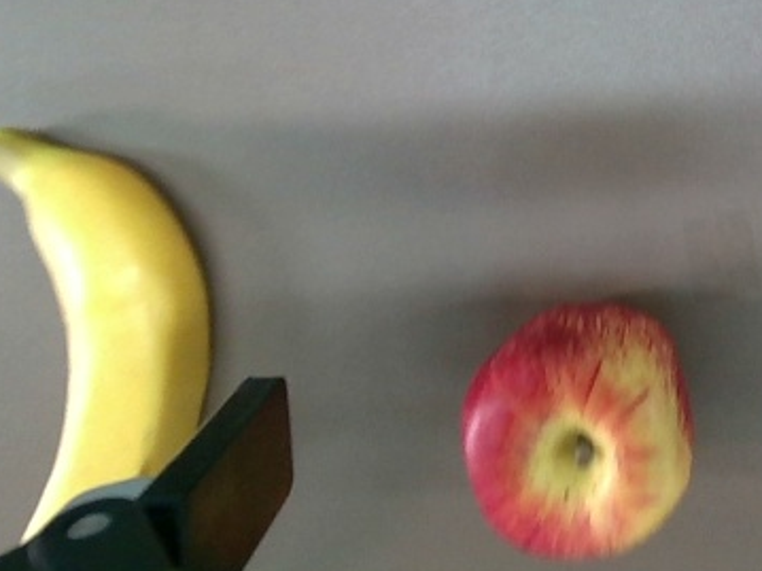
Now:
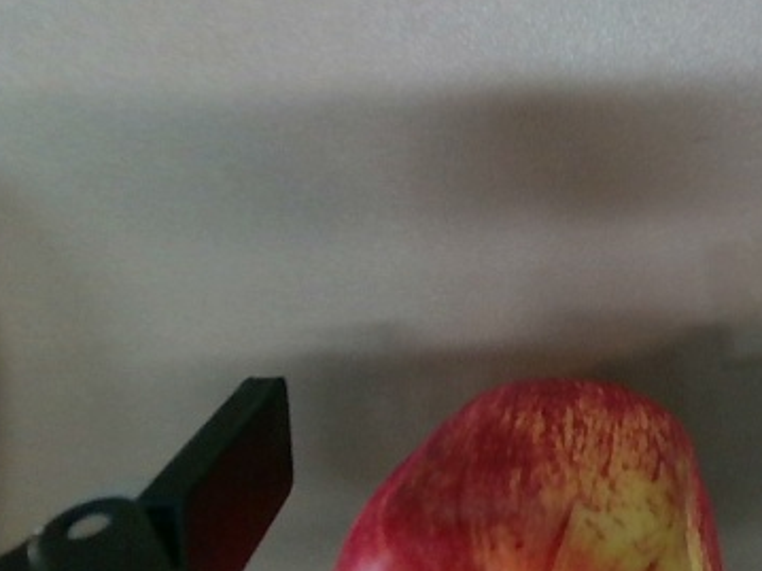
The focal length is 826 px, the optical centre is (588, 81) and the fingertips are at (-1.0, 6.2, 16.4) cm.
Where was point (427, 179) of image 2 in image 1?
[505, 177]
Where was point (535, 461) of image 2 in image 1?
[580, 338]
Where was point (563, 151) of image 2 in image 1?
[593, 158]
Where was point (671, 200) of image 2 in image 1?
[663, 191]
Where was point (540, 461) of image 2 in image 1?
[583, 338]
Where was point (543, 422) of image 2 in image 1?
[583, 321]
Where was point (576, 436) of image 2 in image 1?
[603, 328]
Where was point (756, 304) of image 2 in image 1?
[717, 260]
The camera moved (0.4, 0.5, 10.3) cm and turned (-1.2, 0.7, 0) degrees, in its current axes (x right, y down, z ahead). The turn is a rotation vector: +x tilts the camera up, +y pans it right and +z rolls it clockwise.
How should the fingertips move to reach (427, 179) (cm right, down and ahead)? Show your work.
In image 1: (505, 177)
Lens distortion: small
With the camera's turn undone = (505, 177) rotated by (1.2, -0.7, 0) degrees = (495, 160)
Disparity in x = 495 - 427 = 68 px
Pixels from centre = 495 - 588 = -93 px
Depth = (focal length * move right - pixels from centre * move ahead) / disparity = (826 * 0.4 - (-93) * 10.3) / 68 = (330.4 - (-957.9)) / 68 = 1288.3 / 68 = 18.9 cm
Right of the camera = (x - centre x) * depth / focal length = (427 - 588) * 18.9 / 826 = -3.7 cm
Down from the camera = (y - centre y) * depth / focal length = (179 - 81) * 18.9 / 826 = 2.2 cm
Offset = (right, down, depth) - fingertips = (-3.7, 2.2, 18.9) - (-1.0, 6.2, 16.4) = (-2.7, -4.0, 2.5) cm
Between the fingers? no
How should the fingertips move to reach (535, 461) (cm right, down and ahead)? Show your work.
In image 1: (580, 338)
Lens distortion: small
With the camera's turn undone = (580, 338) rotated by (1.2, -0.7, 0) degrees = (570, 319)
Disparity in y = 319 - 461 = -142 px
Pixels from centre = 319 - 81 = 238 px
Depth = (focal length * move down - pixels from centre * move ahead) / disparity = (826 * 0.5 - 238 * 10.3) / (-142) = (413 - 2451.4) / (-142) = -2038.4 / (-142) = 14.4 cm
Right of the camera = (x - centre x) * depth / focal length = (535 - 588) * 14.4 / 826 = -0.9 cm
Down from the camera = (y - centre y) * depth / focal length = (461 - 81) * 14.4 / 826 = 6.6 cm
Offset = (right, down, depth) - fingertips = (-0.9, 6.6, 14.4) - (-1.0, 6.2, 16.4) = (0.1, 0.4, -2.0) cm
Between the fingers? yes
